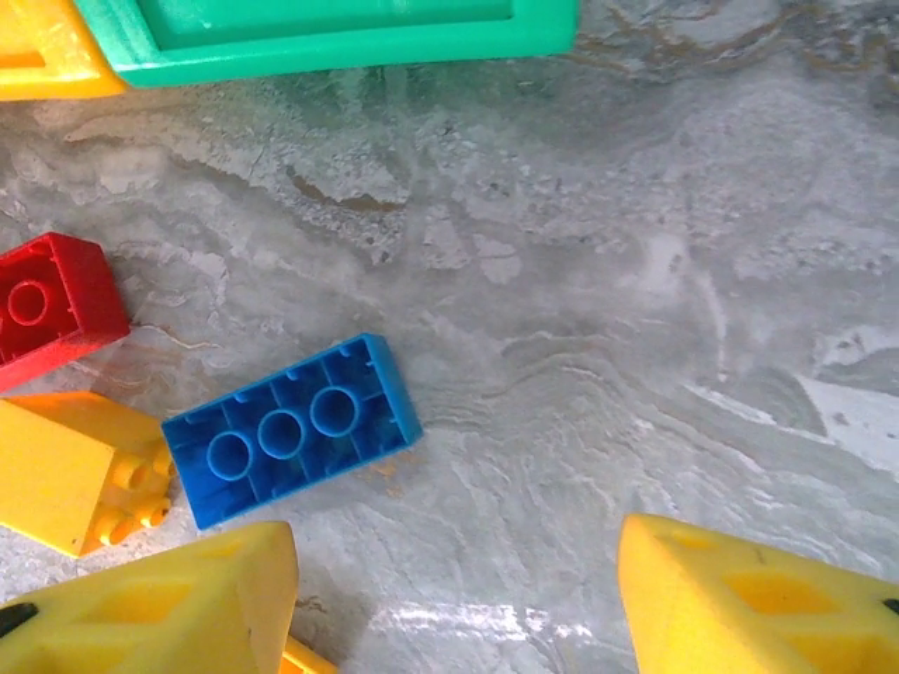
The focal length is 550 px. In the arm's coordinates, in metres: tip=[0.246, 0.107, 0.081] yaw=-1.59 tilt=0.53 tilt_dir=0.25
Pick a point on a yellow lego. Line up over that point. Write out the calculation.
Yellow lego: pixel (70, 469)
Spot straight below the gripper: (492, 474)
Offset right in the image ~ -0.108 m
Offset up in the image ~ 0.006 m
Image right, in the arm's axes = (cos(yaw), sin(yaw)) = (cos(-1.59), sin(-1.59)) = (-0.019, -1.000)
Image up, in the arm's axes = (-sin(yaw), cos(yaw)) = (1.000, -0.019)
Move = offset right * image right + offset up * image up = -0.108 * (-0.019, -1.000) + 0.006 * (1.000, -0.019) = (0.008, 0.108) m
Target = tip + move = (0.246, 0.107) + (0.008, 0.108) = (0.254, 0.215) m
Distance to move = sqrt(0.008**2 + 0.108**2) = 0.108 m
Already lined up (within 0.02 m)? 0.108 >= 0.02, so no
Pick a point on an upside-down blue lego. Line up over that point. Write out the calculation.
Upside-down blue lego: pixel (288, 428)
Spot straight below the gripper: (492, 474)
Offset right in the image ~ -0.055 m
Offset up in the image ~ 0.015 m
Image right, in the arm's axes = (cos(yaw), sin(yaw)) = (cos(-1.59), sin(-1.59)) = (-0.019, -1.000)
Image up, in the arm's axes = (-sin(yaw), cos(yaw)) = (1.000, -0.019)
Move = offset right * image right + offset up * image up = -0.055 * (-0.019, -1.000) + 0.015 * (1.000, -0.019) = (0.016, 0.055) m
Target = tip + move = (0.246, 0.107) + (0.016, 0.055) = (0.262, 0.162) m
Distance to move = sqrt(0.016**2 + 0.055**2) = 0.057 m
Already lined up (within 0.02 m)? 0.057 >= 0.02, so no
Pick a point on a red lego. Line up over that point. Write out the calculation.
Red lego: pixel (49, 304)
Spot straight below the gripper: (492, 474)
Offset right in the image ~ -0.123 m
Offset up in the image ~ 0.052 m
Image right, in the arm's axes = (cos(yaw), sin(yaw)) = (cos(-1.59), sin(-1.59)) = (-0.019, -1.000)
Image up, in the arm's axes = (-sin(yaw), cos(yaw)) = (1.000, -0.019)
Move = offset right * image right + offset up * image up = -0.123 * (-0.019, -1.000) + 0.052 * (1.000, -0.019) = (0.054, 0.122) m
Target = tip + move = (0.246, 0.107) + (0.054, 0.122) = (0.300, 0.229) m
Distance to move = sqrt(0.054**2 + 0.122**2) = 0.133 m
Already lined up (within 0.02 m)? 0.133 >= 0.02, so no
